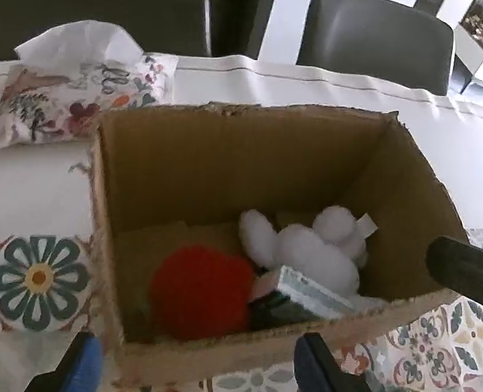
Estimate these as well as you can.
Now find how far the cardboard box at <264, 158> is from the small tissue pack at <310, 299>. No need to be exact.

About 111 millimetres

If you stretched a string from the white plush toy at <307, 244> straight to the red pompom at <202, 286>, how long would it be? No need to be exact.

About 96 millimetres

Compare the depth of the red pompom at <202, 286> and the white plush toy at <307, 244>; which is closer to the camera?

The red pompom

